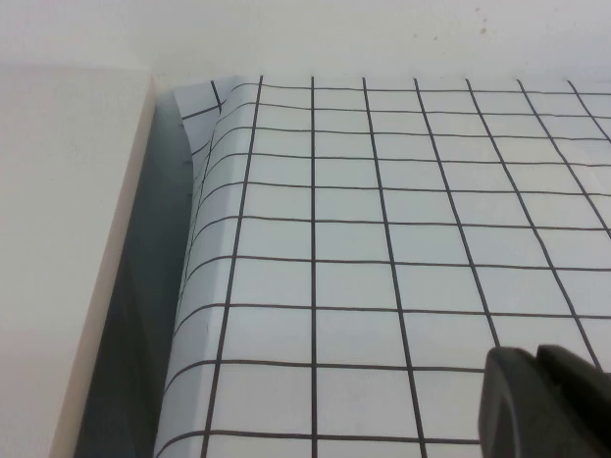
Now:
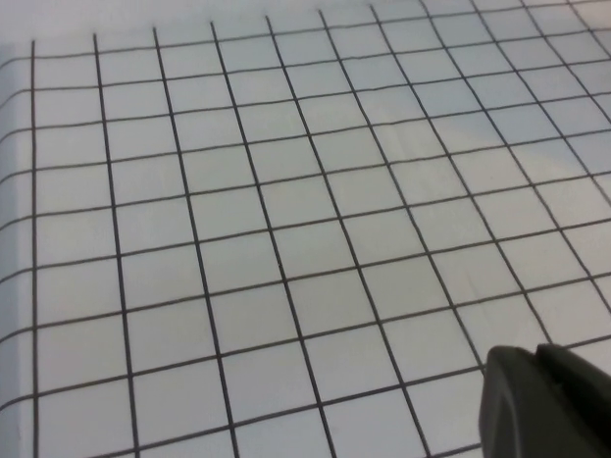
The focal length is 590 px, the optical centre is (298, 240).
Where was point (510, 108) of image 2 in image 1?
out of view
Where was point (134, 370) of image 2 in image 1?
[320, 306]
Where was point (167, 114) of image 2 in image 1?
[368, 133]
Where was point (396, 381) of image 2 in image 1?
hidden
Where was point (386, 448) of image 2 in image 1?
hidden
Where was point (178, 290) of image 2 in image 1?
[366, 255]
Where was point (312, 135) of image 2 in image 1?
[506, 164]
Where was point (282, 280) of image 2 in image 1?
[471, 266]
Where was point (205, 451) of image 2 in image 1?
[383, 384]
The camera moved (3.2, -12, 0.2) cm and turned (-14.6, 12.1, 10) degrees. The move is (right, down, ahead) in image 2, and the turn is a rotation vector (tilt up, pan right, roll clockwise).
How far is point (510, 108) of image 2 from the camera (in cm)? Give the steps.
Match in image 1: out of view, so can't triangulate
Depth by eye ≈ 49.5 cm
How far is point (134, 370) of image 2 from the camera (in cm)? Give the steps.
Match in image 1: (320, 306)
Lens distortion: small
Corrected for the turn = (320, 306) rotated by (14.6, -12.1, -10) degrees = (192, 161)
Parallax in y = 161 − 370 = -209 px
Pixels from centre = 161 − 240 = -79 px
Depth = (focal length × move down − pixels from centre × move ahead) / parallax = (590 × (-12) − (-79) × 0.2) / (-209) = (-7080 − (-15.8)) / (-209) = -7064.2 / (-209) = 33.8 cm
